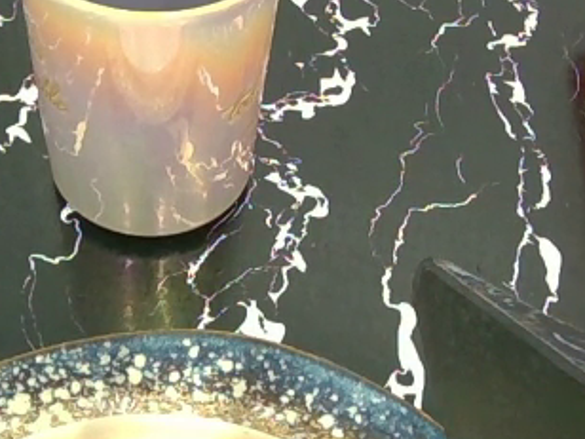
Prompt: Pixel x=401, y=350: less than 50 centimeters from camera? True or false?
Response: true

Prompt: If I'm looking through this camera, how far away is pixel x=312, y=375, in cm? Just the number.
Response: 25.1

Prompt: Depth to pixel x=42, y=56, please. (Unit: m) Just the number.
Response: 0.232

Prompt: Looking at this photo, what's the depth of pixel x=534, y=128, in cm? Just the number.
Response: 36.6

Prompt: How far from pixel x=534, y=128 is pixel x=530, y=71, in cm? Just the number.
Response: 4.1

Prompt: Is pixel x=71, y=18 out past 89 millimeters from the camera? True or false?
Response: true

